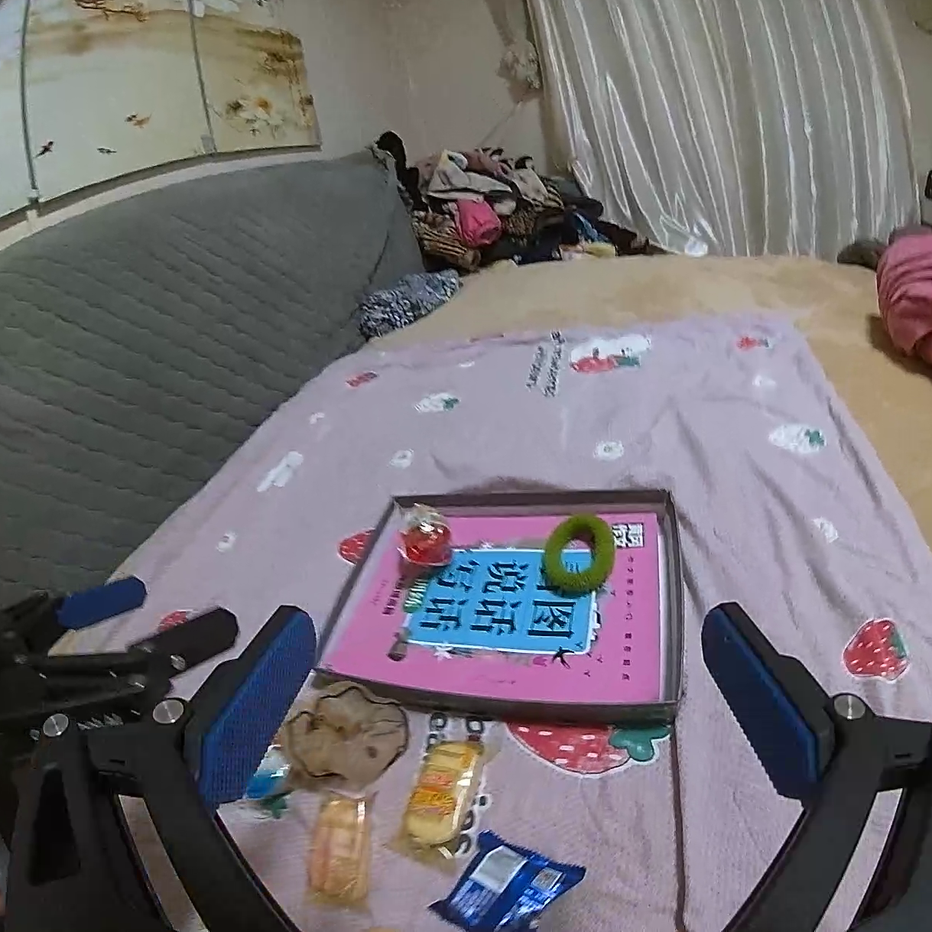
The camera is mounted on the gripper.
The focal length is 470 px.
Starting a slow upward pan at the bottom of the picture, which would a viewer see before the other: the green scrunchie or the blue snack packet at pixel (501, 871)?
the blue snack packet
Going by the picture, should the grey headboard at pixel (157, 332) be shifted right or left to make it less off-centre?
right
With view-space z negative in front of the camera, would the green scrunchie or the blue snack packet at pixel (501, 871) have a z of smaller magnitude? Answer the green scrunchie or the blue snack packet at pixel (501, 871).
the blue snack packet
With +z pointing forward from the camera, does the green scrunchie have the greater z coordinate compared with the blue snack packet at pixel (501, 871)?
yes
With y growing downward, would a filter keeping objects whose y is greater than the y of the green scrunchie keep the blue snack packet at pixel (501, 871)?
yes
